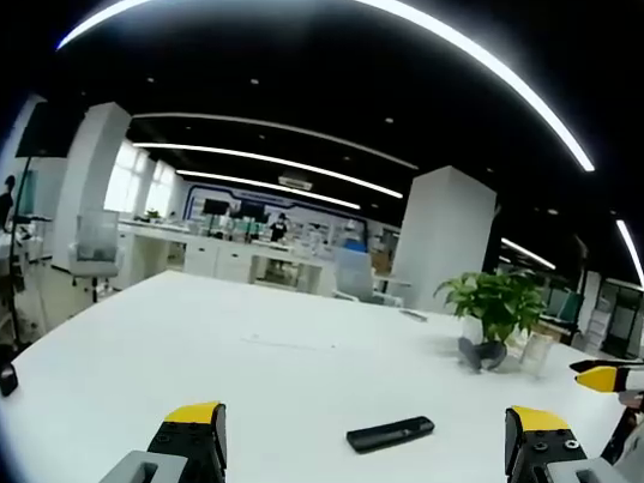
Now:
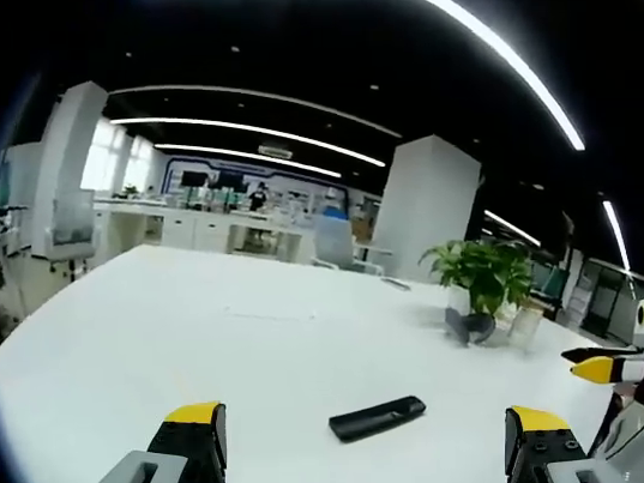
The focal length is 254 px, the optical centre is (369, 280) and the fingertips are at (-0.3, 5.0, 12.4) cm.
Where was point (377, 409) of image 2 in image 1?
[390, 426]
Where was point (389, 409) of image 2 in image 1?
[401, 427]
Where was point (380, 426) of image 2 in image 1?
[392, 441]
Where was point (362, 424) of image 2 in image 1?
[376, 439]
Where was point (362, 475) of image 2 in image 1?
[372, 482]
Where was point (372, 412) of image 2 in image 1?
[385, 429]
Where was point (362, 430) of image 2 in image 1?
[375, 444]
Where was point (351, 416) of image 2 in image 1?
[367, 431]
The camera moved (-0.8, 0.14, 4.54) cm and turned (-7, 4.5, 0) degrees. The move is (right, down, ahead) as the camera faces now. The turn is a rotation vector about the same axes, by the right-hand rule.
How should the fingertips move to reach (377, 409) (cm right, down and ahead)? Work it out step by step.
In image 1: (390, 426)
Lens distortion: too large to triangulate
Depth: about 32.2 cm
Right of the camera: about 1.1 cm
Down from the camera: about 17.9 cm
Offset = (right, down, depth) - fingertips = (1.1, 17.9, 32.2) - (-0.3, 5.0, 12.4) = (1.4, 12.9, 19.8) cm
If I closed now, would that point be between the fingertips? no
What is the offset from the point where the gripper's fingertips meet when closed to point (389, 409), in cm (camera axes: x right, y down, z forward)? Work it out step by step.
In image 1: (401, 427)
Lens distortion: too large to triangulate
Depth: about 32.5 cm
Right of the camera: about 3.0 cm
Down from the camera: about 18.2 cm
Offset = (right, down, depth) - fingertips = (3.0, 18.2, 32.5) - (-0.3, 5.0, 12.4) = (3.3, 13.2, 20.1) cm
If I closed now, would that point be between the fingertips? no
